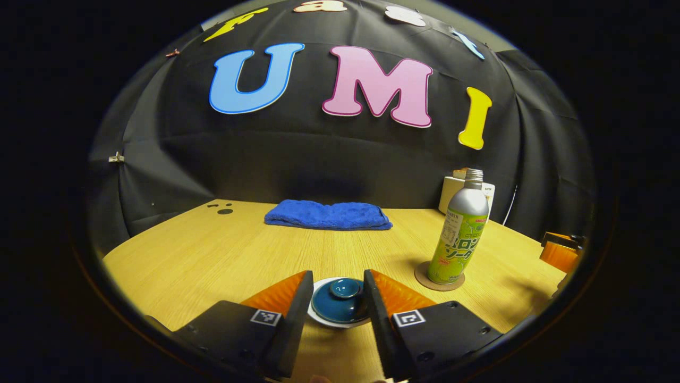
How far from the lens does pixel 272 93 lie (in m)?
0.419

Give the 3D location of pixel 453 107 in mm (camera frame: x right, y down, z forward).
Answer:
(439, -398, 490)

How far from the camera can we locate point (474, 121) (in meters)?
0.503

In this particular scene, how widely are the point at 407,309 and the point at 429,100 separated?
2.250 ft

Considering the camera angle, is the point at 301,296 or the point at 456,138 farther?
the point at 456,138

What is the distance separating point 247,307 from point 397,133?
0.606m

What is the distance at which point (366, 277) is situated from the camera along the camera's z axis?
0.124 metres

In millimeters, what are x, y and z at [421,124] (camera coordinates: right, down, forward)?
(275, -286, 518)

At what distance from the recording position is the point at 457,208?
18.3 cm

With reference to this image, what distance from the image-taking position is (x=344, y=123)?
1.643 feet

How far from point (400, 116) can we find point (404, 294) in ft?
1.902

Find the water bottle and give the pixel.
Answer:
(460, 234)

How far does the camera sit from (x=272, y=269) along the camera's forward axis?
0.772ft

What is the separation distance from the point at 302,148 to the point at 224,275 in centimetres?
45.7

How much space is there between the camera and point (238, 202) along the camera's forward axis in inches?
22.98

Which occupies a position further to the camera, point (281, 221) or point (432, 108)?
point (432, 108)

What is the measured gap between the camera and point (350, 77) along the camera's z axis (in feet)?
1.423

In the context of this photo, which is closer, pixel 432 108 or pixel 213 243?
pixel 213 243

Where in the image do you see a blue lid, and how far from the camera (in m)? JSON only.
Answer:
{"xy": [342, 301], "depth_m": 0.117}
